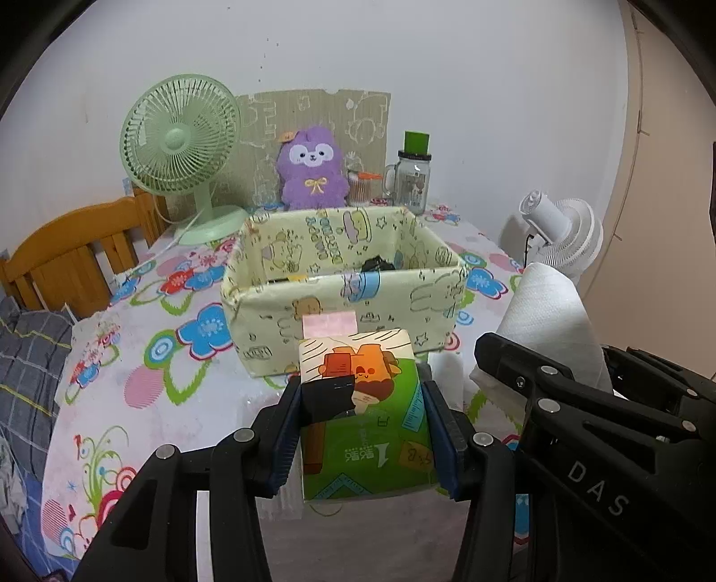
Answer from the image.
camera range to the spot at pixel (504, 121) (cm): 56.7
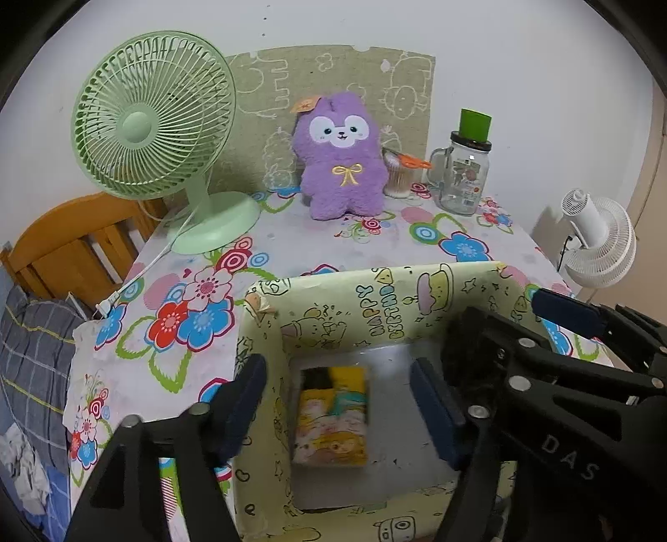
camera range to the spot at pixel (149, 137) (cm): 17.4
